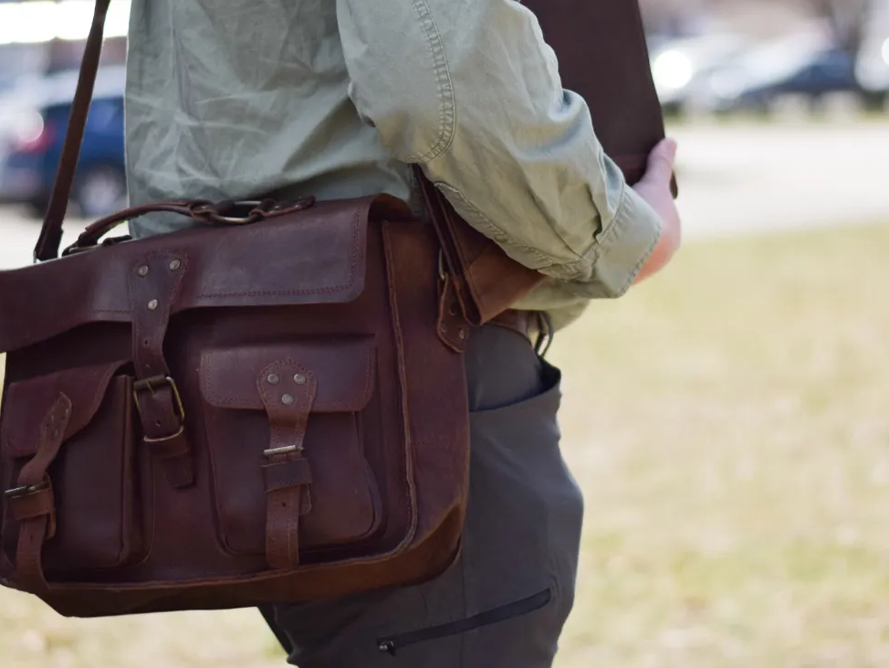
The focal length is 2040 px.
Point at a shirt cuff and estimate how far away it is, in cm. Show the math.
Location: (620, 249)
Opposite edges: (590, 298), (647, 204)
Size in pixels = √((647 − 590)² + (298 − 204)²) = 110 px
Physical size ≈ 10.1 cm
Distance = focal length × physical size / size in pixels = 2040 × 10.1 / 110 = 187.3 cm
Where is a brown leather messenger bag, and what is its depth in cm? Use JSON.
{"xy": [235, 395], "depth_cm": 180.0}
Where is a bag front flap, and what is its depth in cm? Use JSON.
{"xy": [206, 280], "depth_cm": 183.6}
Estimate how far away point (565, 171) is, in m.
1.769
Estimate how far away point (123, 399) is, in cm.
184.0
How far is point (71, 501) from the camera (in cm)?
186.5
